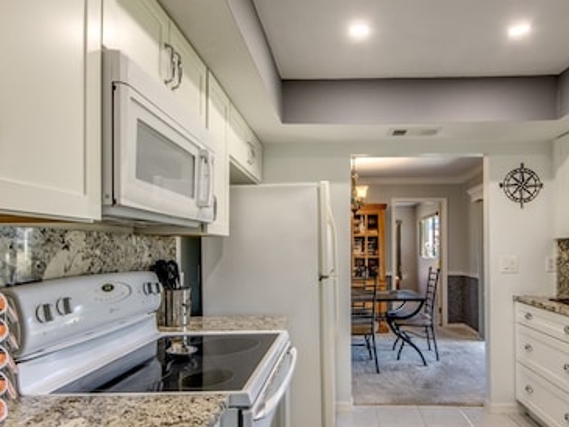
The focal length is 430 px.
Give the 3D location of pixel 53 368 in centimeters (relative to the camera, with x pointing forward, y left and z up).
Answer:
(127, 63, -44)

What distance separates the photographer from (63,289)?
134cm

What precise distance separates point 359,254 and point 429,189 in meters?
1.46

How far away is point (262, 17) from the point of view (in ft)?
6.90

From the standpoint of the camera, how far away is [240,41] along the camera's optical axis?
178cm

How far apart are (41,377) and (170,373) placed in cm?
34

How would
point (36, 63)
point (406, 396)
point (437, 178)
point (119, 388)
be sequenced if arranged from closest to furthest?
point (36, 63) < point (119, 388) < point (406, 396) < point (437, 178)

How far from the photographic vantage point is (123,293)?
163 cm

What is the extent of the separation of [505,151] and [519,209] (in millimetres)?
442

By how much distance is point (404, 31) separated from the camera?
217cm

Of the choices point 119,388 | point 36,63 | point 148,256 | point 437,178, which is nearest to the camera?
point 36,63

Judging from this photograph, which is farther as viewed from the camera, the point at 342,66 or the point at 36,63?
the point at 342,66

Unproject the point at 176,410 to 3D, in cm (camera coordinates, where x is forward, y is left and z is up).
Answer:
(101, 24, -46)

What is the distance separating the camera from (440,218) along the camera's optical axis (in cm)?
623

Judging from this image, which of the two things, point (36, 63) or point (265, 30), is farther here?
point (265, 30)

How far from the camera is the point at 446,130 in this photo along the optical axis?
2863 millimetres

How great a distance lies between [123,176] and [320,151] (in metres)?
2.25

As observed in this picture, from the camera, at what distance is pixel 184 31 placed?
1.71m

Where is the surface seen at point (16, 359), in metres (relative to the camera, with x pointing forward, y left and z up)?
(1.15, 0.66, -0.37)

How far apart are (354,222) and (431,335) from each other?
200cm

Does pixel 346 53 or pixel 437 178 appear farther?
pixel 437 178

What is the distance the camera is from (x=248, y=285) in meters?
2.42

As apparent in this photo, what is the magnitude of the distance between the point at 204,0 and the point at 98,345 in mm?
1187
